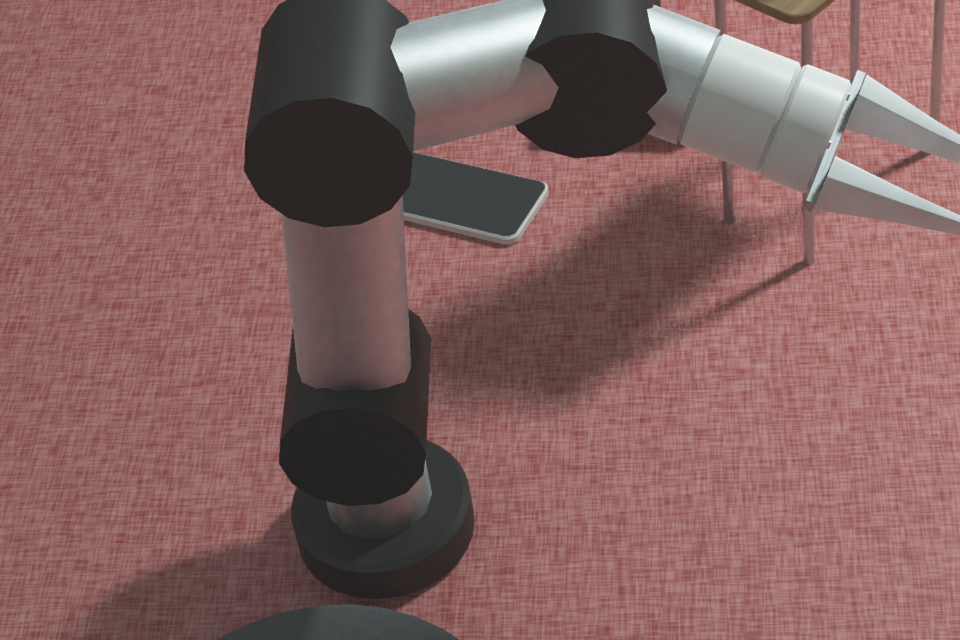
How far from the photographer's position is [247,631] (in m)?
1.340

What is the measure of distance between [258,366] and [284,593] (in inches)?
8.34

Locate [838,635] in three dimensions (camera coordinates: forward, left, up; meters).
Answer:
(1.311, -0.221, -0.195)

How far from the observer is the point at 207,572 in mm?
1405

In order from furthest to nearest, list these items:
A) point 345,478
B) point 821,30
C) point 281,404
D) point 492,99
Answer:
point 821,30
point 281,404
point 345,478
point 492,99

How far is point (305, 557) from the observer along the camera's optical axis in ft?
4.532

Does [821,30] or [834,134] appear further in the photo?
[821,30]

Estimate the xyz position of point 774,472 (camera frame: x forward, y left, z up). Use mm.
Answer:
(1409, -195, -101)

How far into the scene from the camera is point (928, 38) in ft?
5.621

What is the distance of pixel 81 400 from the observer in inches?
60.32

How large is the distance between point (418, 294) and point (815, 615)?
1.340ft

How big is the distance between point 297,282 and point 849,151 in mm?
571

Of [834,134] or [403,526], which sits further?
[403,526]

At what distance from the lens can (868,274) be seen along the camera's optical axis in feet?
5.022

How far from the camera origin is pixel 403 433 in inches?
50.02

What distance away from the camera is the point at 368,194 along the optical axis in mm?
1137

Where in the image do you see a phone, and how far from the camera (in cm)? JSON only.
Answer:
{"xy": [471, 199], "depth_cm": 162.6}

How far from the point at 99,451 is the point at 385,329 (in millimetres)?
342
